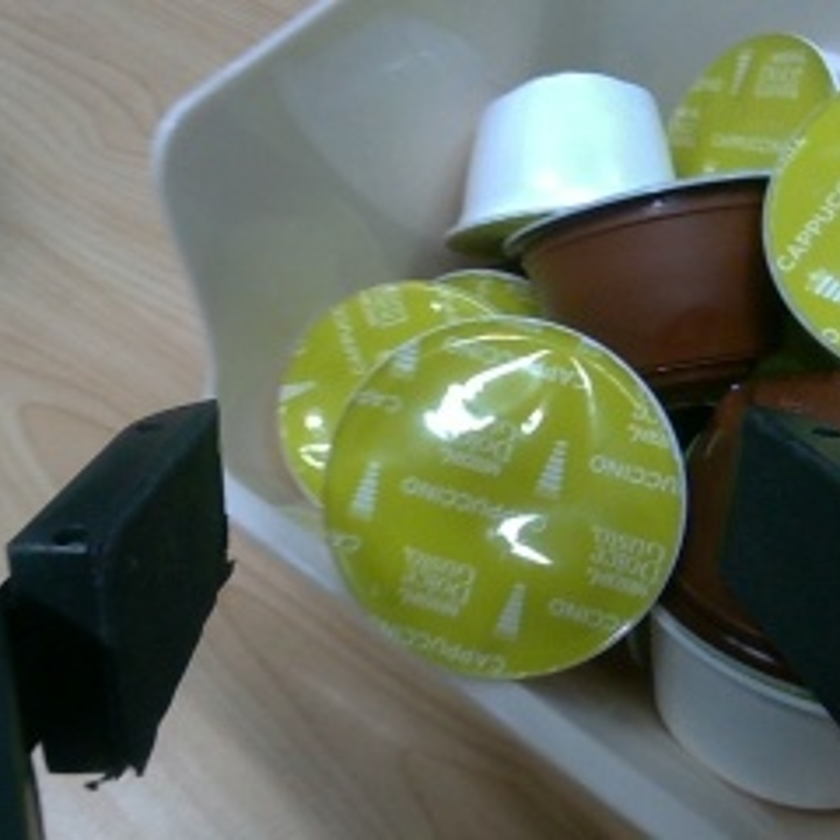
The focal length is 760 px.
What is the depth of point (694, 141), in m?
0.16
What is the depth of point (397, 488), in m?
0.11
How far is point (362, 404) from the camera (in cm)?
11.7
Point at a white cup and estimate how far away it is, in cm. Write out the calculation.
Location: (572, 148)
Endpoints: (465, 187), (655, 106)
Span in the image = √((655 − 465)² + (187 − 106)²) = 207 px
Physical span ≈ 4.0 cm
Depth = focal length × physical span / span in the image = 760 × 4.0 / 207 = 14.7 cm
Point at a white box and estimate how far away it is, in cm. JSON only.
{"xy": [309, 152], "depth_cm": 13.4}
